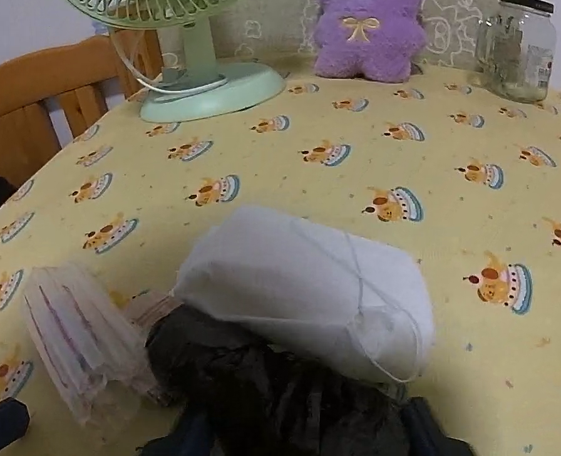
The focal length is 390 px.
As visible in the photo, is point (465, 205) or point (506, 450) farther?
point (465, 205)

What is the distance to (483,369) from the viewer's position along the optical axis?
13.2 centimetres

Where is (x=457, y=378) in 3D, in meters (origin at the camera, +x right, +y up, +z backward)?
(0.069, -0.056, -0.131)

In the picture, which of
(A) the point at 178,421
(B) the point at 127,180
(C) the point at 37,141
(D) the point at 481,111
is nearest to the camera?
(A) the point at 178,421

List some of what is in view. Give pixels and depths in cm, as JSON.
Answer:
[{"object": "bench", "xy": [468, 177], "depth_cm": 24.8}, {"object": "black plastic bag", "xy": [305, 409], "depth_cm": 10.0}]

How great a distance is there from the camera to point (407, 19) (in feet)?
1.323

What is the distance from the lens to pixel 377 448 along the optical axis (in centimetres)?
8.8

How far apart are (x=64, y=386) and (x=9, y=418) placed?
3.4 centimetres

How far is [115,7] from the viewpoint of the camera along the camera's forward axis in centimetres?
28.2

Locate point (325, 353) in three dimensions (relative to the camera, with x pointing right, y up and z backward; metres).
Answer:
(0.013, -0.038, -0.112)

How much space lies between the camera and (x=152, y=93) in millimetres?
427

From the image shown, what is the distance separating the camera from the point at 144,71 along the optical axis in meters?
0.582

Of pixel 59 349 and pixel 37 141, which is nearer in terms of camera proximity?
pixel 59 349

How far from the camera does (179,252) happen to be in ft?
0.697

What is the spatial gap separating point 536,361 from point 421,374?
5.4cm

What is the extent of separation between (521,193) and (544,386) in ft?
0.503

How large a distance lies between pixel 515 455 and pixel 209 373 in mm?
111

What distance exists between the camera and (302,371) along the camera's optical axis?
0.359ft
